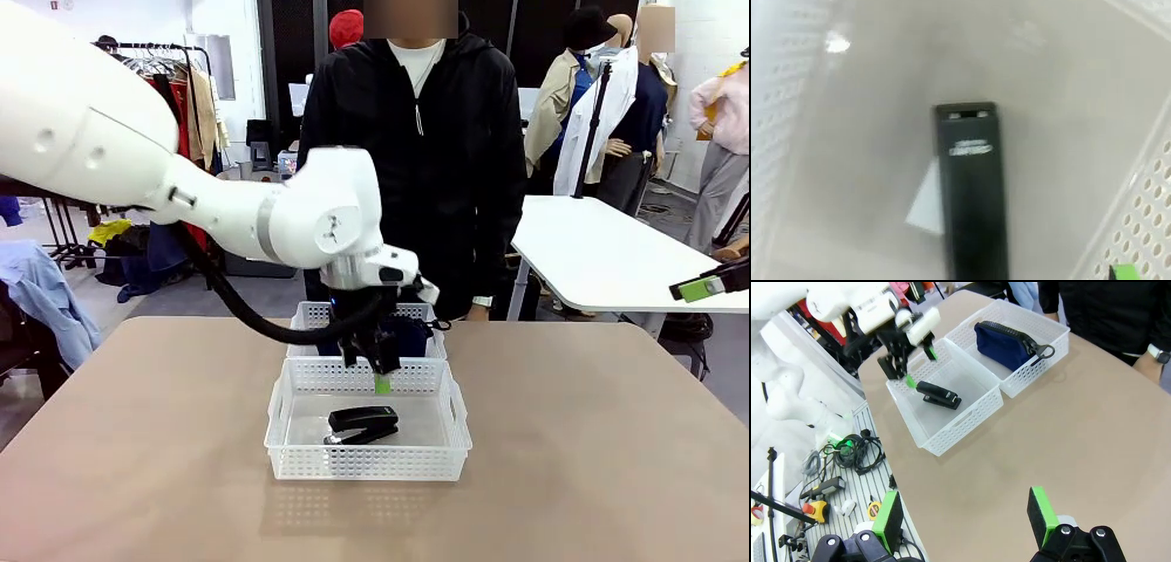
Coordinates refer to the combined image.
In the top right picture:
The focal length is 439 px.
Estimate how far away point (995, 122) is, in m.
0.194
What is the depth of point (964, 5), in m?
0.209
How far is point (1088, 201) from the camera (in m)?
0.248
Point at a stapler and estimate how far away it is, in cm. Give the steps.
Position in the image: (974, 221)
Endpoints: (943, 225), (1006, 221)
Span in pixels = √((1006 - 943)² + (225 - 221)²) = 63 px
True span ≈ 2.9 cm
Depth = focal length · true span / span in pixels = 439 · 2.9 / 63 = 20.2 cm
